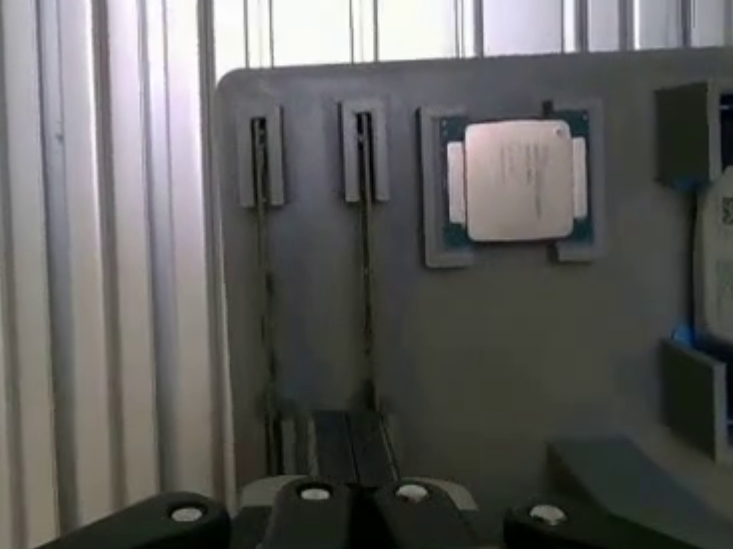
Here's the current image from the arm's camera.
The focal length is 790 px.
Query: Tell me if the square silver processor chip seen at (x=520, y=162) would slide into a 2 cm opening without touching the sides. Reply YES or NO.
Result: NO
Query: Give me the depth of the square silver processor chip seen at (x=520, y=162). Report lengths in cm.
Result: Approx. 27.6 cm
